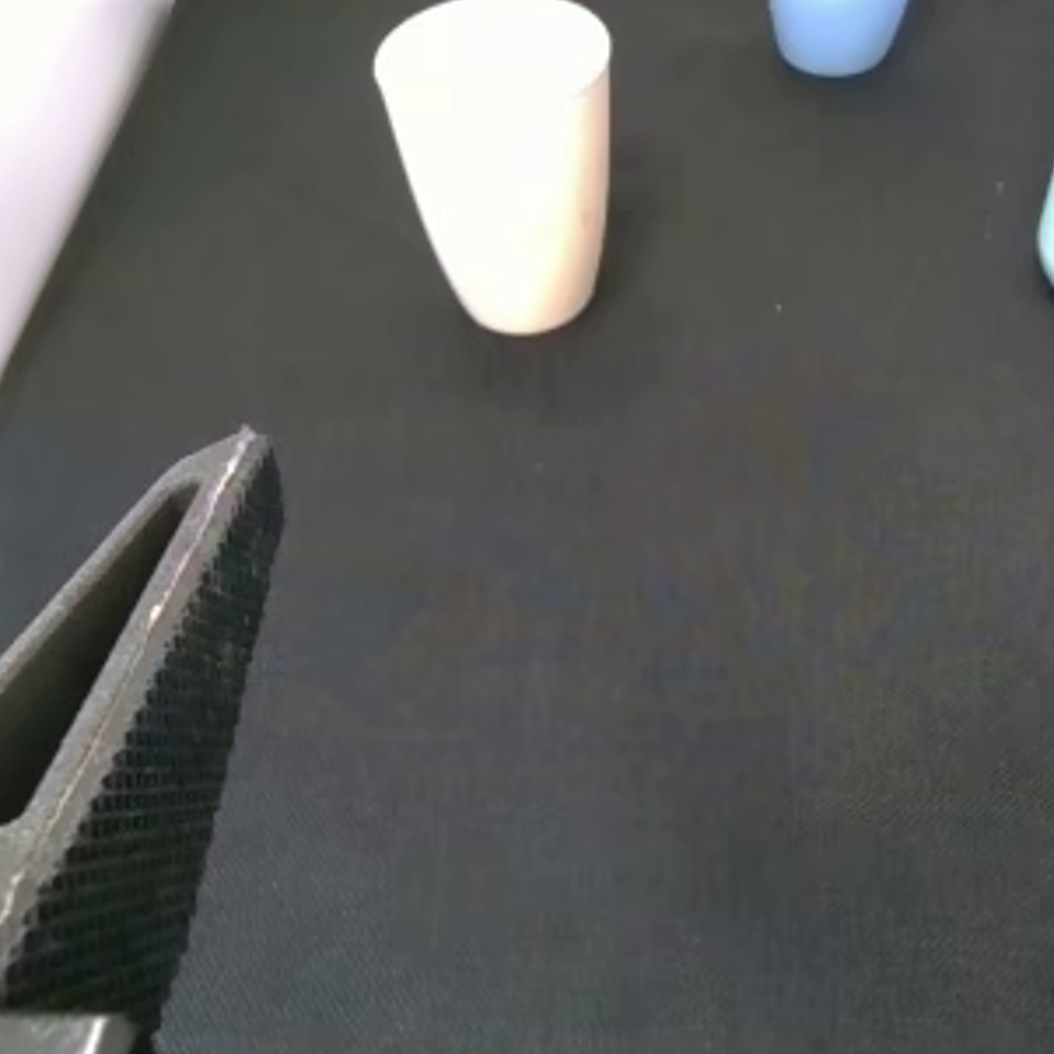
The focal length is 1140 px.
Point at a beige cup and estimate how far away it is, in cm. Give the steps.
Location: (498, 159)
Opposite edges: (402, 160), (608, 165)
Size in the image = sqrt((608 - 402)**2 + (165 - 160)**2) = 206 px
Real size ~ 7.1 cm
Depth = focal length * real size / size in the image = 1140 * 7.1 / 206 = 39.3 cm
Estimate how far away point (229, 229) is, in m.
0.505
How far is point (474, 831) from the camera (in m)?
0.314
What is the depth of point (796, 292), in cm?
44.8
